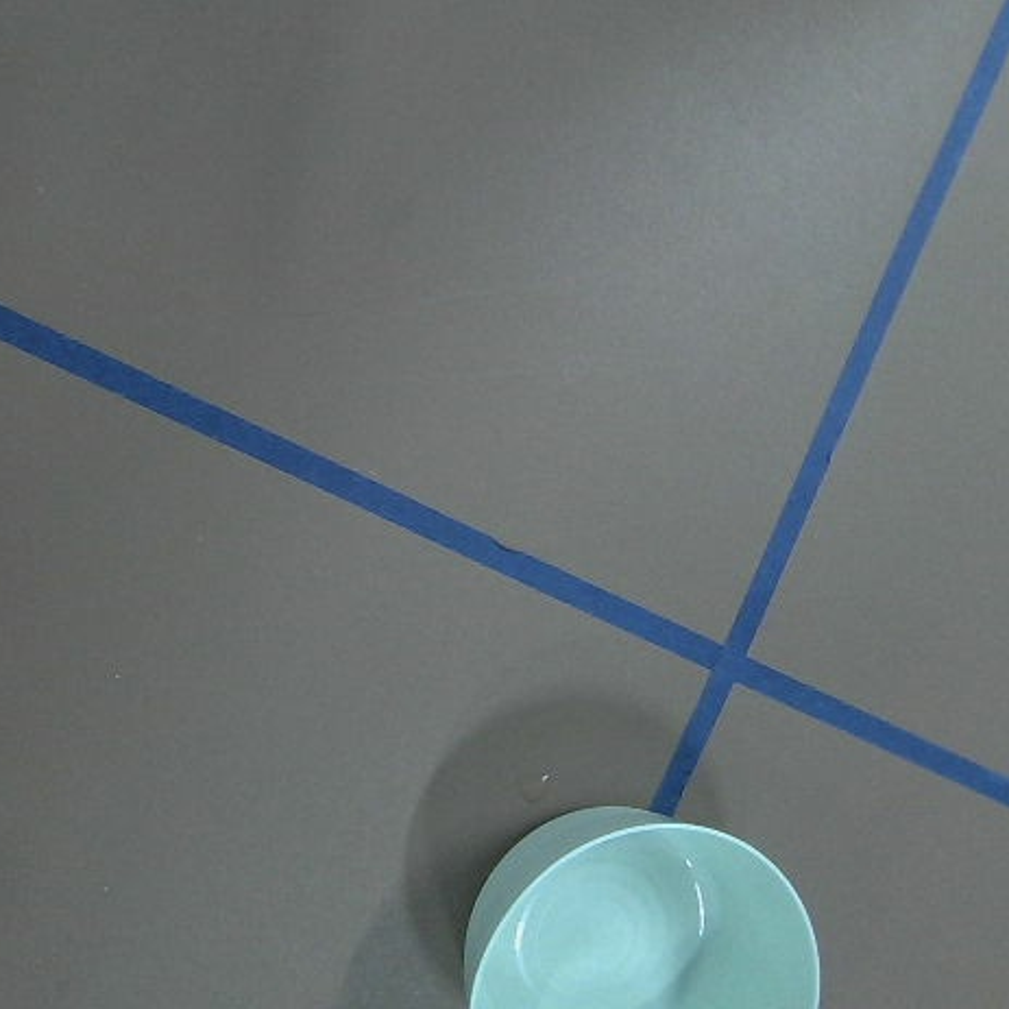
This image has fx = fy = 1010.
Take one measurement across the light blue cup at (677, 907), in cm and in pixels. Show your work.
Actual span ≈ 10.5 cm
Endpoints: (476, 907), (803, 907)
Apparent span = 803 − 476 = 327 px
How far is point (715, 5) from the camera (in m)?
0.347
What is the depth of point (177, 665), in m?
0.332
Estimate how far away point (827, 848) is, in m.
0.378
